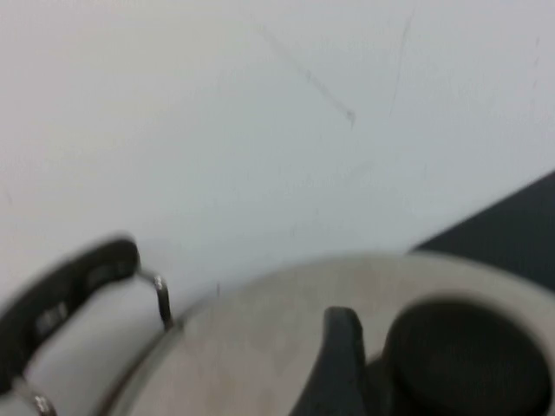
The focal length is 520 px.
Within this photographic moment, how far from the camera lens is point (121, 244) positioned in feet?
0.857

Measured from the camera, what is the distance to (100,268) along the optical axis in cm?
25.0

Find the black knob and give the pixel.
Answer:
[460, 355]

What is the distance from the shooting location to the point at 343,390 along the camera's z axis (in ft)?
0.256

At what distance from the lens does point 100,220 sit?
28.3cm
